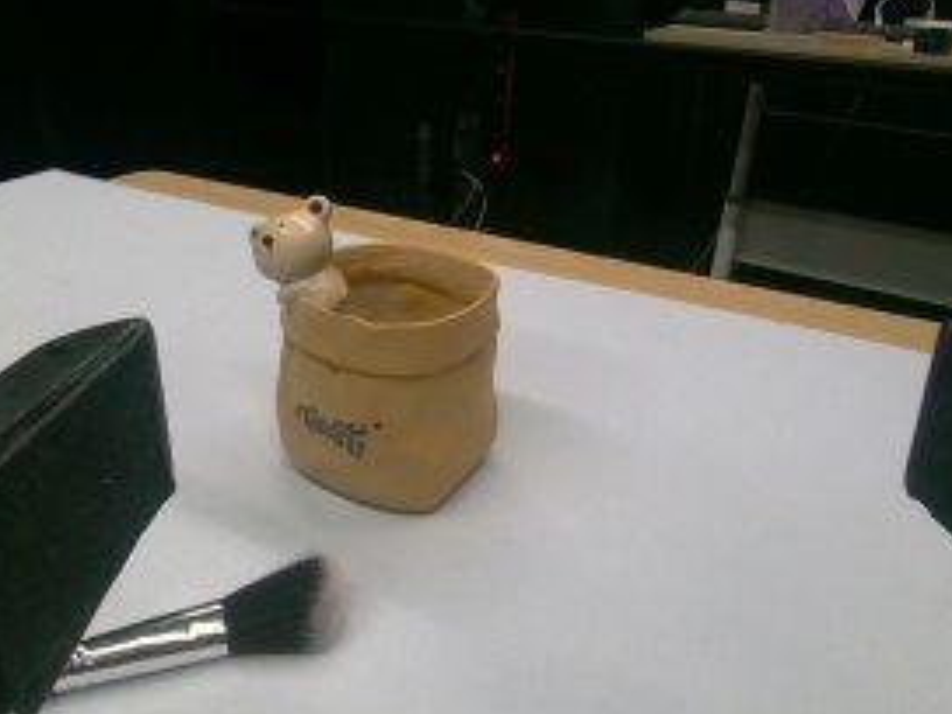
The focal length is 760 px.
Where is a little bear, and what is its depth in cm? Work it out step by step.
Position in the image: (288, 236)
Endpoints: (258, 263), (330, 250)
Span in the image = √((330 - 258)² + (263 - 250)²) = 73 px
True span ≈ 2.4 cm
Depth = focal length × true span / span in the image = 760 × 2.4 / 73 = 25.0 cm
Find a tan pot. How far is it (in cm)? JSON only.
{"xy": [386, 393], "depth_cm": 25.0}
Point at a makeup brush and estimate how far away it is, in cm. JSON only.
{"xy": [278, 617], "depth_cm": 21.6}
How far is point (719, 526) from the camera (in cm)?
27.3
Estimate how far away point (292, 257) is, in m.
0.25
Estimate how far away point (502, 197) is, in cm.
204.9
